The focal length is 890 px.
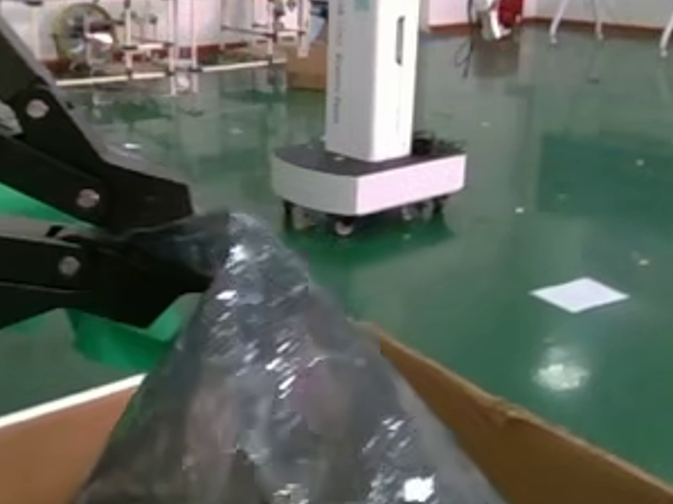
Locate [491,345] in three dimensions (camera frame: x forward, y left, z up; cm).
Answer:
(253.4, -42.4, -25.5)

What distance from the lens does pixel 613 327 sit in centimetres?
265.1

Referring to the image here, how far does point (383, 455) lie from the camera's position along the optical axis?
0.450 feet

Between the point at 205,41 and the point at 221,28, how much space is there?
0.14m

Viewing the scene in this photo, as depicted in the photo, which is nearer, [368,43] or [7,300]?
[7,300]

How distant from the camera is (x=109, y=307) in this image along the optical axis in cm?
19.6

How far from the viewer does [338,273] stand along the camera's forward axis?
9.710ft

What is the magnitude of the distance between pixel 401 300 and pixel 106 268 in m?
2.60

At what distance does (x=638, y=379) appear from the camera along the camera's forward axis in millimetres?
2384

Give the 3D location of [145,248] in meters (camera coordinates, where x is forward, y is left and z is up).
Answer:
(0.194, 0.043, 0.001)

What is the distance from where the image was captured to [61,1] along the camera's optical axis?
5.02m

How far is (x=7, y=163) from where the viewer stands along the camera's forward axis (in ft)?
0.60

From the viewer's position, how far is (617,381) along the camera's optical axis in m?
2.38

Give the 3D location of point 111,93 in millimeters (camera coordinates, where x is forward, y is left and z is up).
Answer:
(5284, 1387, 976)

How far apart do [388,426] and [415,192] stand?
10.543 ft

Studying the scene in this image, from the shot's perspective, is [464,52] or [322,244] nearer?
[322,244]

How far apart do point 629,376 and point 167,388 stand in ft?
7.87

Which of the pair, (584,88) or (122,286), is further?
(584,88)

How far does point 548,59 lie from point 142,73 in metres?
2.96

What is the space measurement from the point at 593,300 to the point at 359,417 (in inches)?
110.24

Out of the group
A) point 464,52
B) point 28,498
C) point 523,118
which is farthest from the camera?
point 464,52

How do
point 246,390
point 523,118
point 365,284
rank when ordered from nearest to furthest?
1. point 246,390
2. point 365,284
3. point 523,118

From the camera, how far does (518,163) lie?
4153 mm
